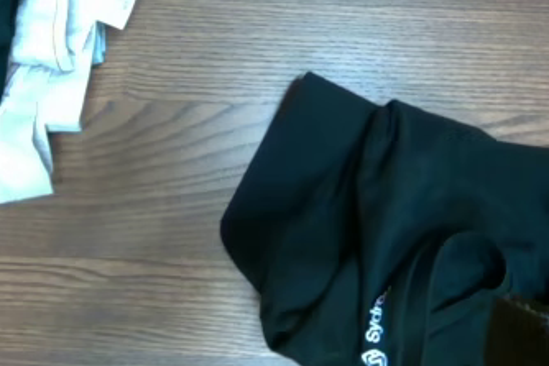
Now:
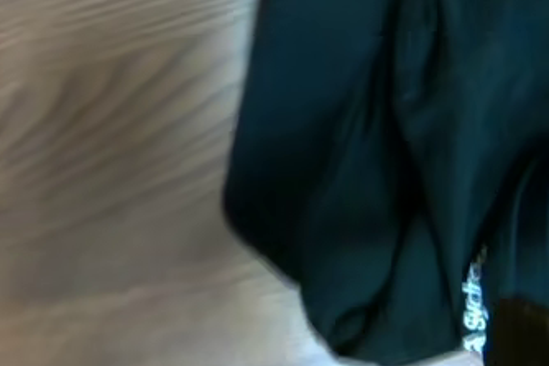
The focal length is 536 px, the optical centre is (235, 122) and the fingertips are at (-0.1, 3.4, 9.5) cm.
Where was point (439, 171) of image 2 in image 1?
[373, 229]
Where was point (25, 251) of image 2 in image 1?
[74, 213]
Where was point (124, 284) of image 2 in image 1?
[133, 258]
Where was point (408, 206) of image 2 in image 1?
[348, 250]
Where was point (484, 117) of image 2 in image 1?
[409, 203]
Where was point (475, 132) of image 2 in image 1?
[401, 210]
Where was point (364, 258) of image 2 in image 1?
[310, 275]
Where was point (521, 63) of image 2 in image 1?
[440, 177]
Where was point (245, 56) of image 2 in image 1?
[267, 127]
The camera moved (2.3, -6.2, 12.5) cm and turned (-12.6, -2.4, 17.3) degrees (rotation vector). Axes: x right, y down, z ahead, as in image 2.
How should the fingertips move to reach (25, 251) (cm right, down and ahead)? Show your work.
In image 1: (74, 213)
Lens distortion: small
Corrected for the turn = (74, 213) rotated by (12.6, 2.4, -17.3) degrees = (117, 135)
Shift in y = 135 - 251 = -116 px
Pixels from centre = 135 - 122 = 13 px
Depth = (focal length * move down - pixels from centre * move ahead) / shift = (536 * (-6.2) - 13 * 12.5) / (-116) = (-3323.2 - 162.5) / (-116) = -3485.7 / (-116) = 30.0 cm
Right of the camera = (x - centre x) * depth / focal length = (25 - 235) * 30.0 / 536 = -11.8 cm
Down from the camera = (y - centre y) * depth / focal length = (251 - 122) * 30.0 / 536 = 7.2 cm
From the fingertips = (right, down, depth) - fingertips = (-11.8, 7.2, 30.0) - (-0.1, 3.4, 9.5) = (-11.7, 3.8, 20.5) cm
Between the fingers? no
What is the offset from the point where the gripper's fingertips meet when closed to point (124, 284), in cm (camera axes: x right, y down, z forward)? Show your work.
In image 1: (133, 258)
Lens distortion: small
Corrected for the turn = (133, 258) rotated by (12.6, 2.4, -17.3) degrees = (185, 158)
Shift in y = 158 - 284 = -126 px
Pixels from centre = 158 - 122 = 36 px
Depth = (focal length * move down - pixels from centre * move ahead) / shift = (536 * (-6.2) - 36 * 12.5) / (-126) = (-3323.2 - 450) / (-126) = -3773.2 / (-126) = 29.9 cm
Right of the camera = (x - centre x) * depth / focal length = (124 - 235) * 29.9 / 536 = -6.2 cm
Down from the camera = (y - centre y) * depth / focal length = (284 - 122) * 29.9 / 536 = 9.0 cm
From the fingertips = (right, down, depth) - fingertips = (-6.2, 9.0, 29.9) - (-0.1, 3.4, 9.5) = (-6.1, 5.6, 20.4) cm
Between the fingers? no
